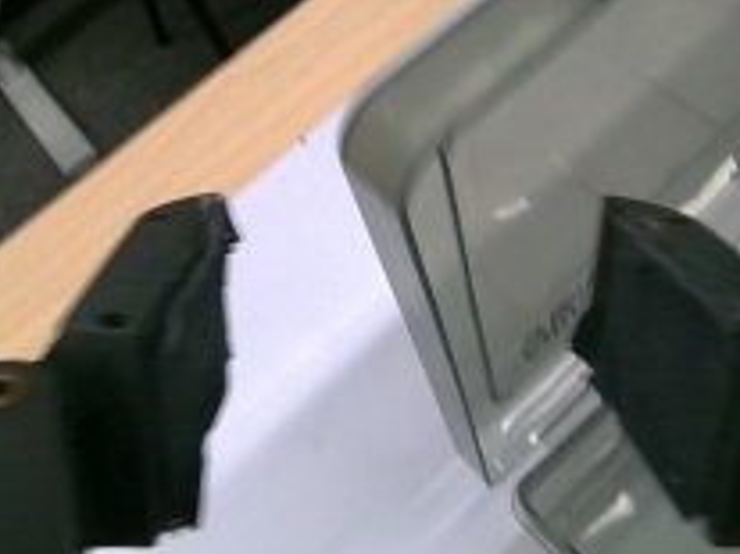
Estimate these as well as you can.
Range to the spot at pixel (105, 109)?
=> About 143.0 cm.
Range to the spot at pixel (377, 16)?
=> About 39.0 cm.
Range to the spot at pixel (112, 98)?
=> About 144.3 cm.
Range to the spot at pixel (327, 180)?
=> About 31.1 cm.
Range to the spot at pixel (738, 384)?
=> About 7.2 cm.
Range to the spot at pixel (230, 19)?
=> About 148.8 cm.
